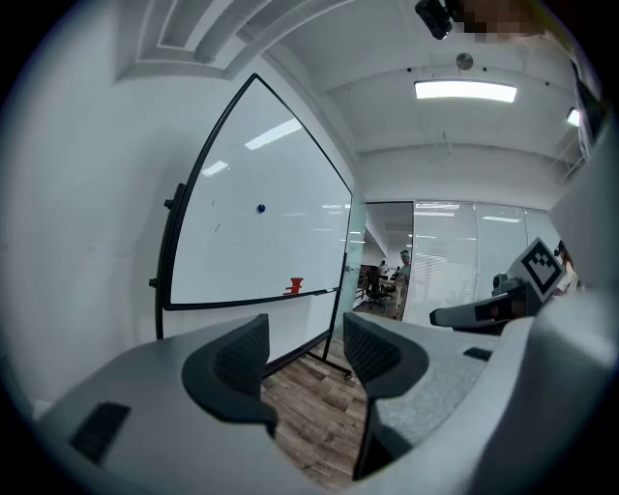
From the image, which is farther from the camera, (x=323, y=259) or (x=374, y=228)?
(x=374, y=228)

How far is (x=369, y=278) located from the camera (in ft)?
12.505

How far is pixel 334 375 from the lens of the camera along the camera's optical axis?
1078mm

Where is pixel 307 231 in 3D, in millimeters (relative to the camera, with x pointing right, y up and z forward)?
(-7, 72, 766)

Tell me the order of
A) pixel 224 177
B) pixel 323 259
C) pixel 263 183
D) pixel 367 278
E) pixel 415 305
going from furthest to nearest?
1. pixel 367 278
2. pixel 415 305
3. pixel 323 259
4. pixel 263 183
5. pixel 224 177

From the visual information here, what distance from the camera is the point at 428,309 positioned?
184.5cm

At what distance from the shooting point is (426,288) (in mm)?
1945

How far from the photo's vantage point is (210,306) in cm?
37.7

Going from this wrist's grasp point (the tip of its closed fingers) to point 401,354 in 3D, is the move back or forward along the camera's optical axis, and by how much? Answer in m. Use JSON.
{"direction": "back", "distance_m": 0.068}

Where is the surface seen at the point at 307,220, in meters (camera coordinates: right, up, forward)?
(-0.007, 0.127, 0.758)

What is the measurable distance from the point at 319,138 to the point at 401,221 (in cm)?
284.8

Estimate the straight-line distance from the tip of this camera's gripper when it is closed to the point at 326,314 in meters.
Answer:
1.886

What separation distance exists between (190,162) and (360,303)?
437.5cm

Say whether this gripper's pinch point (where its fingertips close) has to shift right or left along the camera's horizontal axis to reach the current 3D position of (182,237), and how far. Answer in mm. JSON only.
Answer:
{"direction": "left", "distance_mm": 335}

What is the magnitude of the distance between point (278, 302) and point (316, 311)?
684 millimetres

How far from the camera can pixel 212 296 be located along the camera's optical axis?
38.4 centimetres

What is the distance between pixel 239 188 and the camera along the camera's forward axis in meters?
0.433

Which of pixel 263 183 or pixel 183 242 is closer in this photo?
pixel 183 242

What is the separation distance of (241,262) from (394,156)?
3466mm

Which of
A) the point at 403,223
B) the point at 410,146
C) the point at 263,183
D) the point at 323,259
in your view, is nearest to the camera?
the point at 263,183

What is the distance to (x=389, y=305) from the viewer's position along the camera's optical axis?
12.667 ft

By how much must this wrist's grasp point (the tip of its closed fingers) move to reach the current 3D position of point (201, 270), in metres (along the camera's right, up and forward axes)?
(-0.311, -0.018, 0.249)

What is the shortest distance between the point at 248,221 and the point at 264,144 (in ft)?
1.021

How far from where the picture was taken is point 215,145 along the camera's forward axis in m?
0.341

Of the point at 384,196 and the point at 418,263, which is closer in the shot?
the point at 418,263

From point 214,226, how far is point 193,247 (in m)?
0.082

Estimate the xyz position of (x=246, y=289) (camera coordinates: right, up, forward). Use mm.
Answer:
(-222, -159, 486)
